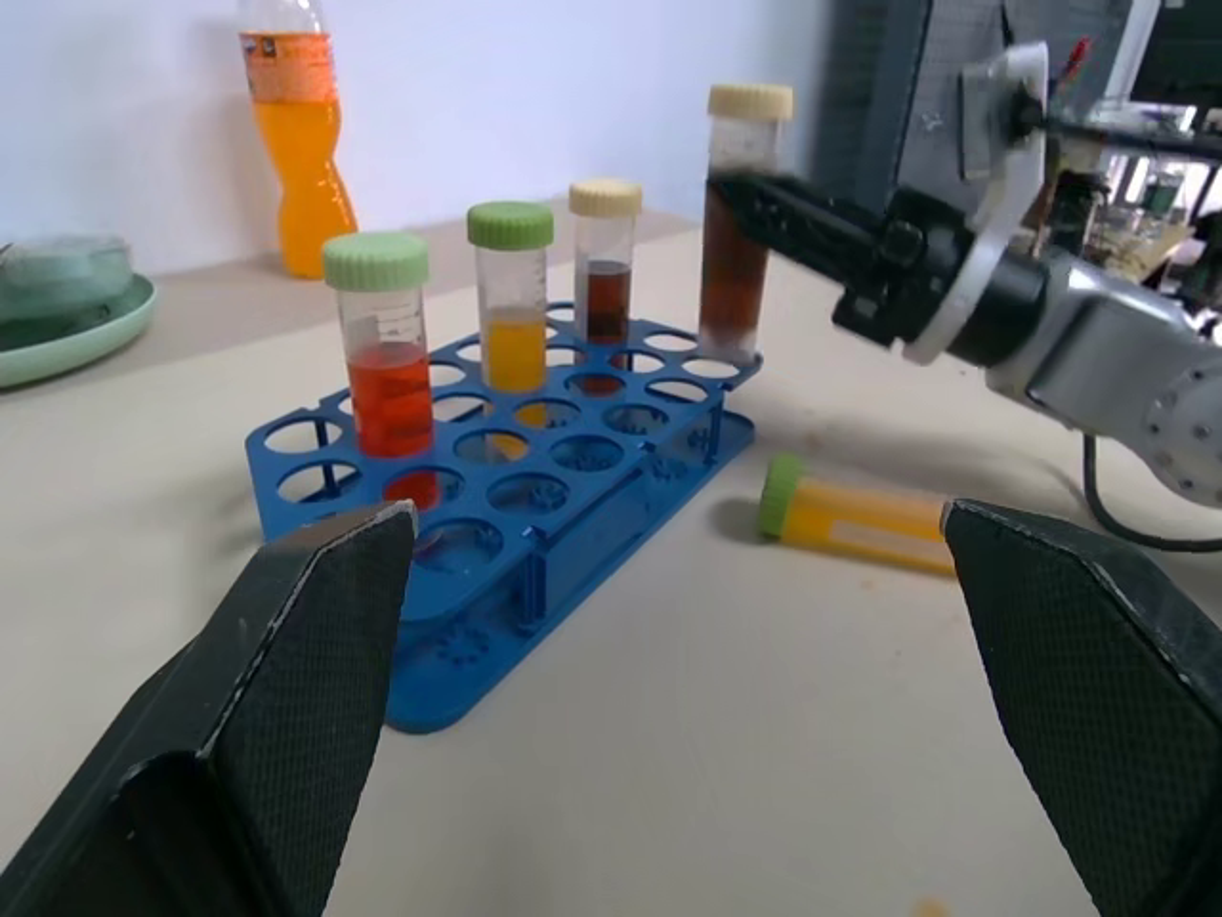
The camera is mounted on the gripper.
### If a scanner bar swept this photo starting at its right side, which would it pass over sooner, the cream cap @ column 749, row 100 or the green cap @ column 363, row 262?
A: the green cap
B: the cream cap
B

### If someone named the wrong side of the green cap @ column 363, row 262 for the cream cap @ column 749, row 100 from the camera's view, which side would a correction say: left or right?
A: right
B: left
A

